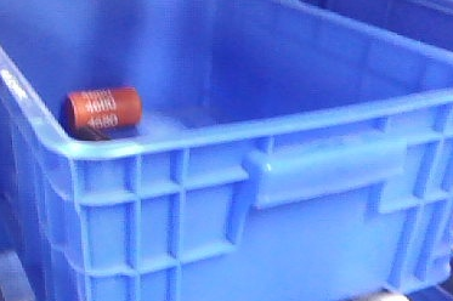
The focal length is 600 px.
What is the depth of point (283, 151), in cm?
34.2
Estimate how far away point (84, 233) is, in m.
0.323
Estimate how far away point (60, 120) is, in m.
0.699
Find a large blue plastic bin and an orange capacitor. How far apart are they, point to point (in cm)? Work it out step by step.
Large blue plastic bin: pixel (288, 179), depth: about 34.2 cm
Orange capacitor: pixel (96, 108), depth: about 67.0 cm
Gap in the image plane: about 17.6 cm
Depth gap = 67.0 - 34.2 = 32.8 cm
Distance = sqrt(gap in the image plane^2 + depth gap^2) = sqrt(17.6^2 + 32.8^2) = 37.2 cm
